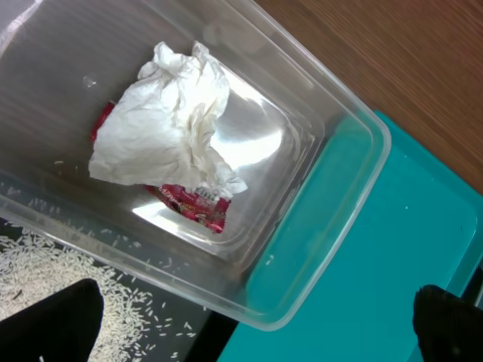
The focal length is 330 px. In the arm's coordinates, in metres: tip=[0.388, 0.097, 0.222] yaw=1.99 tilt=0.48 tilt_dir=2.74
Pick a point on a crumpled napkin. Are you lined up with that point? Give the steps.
Crumpled napkin: at (173, 115)
Where the gripper would land: (179, 193)
Error right in the image ≈ -0.003 m
Error up in the image ≈ 0.063 m
Image right, in the arm's axes = (cos(yaw), sin(yaw)) = (cos(1.99), sin(1.99)) = (-0.407, 0.913)
Image up, in the arm's axes = (-sin(yaw), cos(yaw)) = (-0.913, -0.407)
Move = error right · image right + error up · image up = -0.003 · (-0.407, 0.913) + 0.063 · (-0.913, -0.407) = (-0.056, -0.028) m
Target = tip + move = (0.388, 0.097) + (-0.056, -0.028) = (0.332, 0.069) m
Distance to move = √((-0.056)² + (-0.028)²) = 0.063 m
Lined up (within 0.02 m)? 0.063 ≥ 0.02, so no
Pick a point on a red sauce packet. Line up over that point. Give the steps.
Red sauce packet: at (192, 201)
Where the gripper would land: (179, 193)
Error right in the image ≈ 0.011 m
Error up in the image ≈ -0.007 m
Image right, in the arm's axes = (cos(yaw), sin(yaw)) = (cos(1.99), sin(1.99)) = (-0.407, 0.913)
Image up, in the arm's axes = (-sin(yaw), cos(yaw)) = (-0.913, -0.407)
Move = error right · image right + error up · image up = 0.011 · (-0.407, 0.913) + (-0.007) · (-0.913, -0.407) = (0.002, 0.013) m
Target = tip + move = (0.388, 0.097) + (0.002, 0.013) = (0.390, 0.110) m
Distance to move = √(0.002² + 0.013²) = 0.013 m
Lined up already (within 0.02 m)? 0.013 < 0.02, so yes
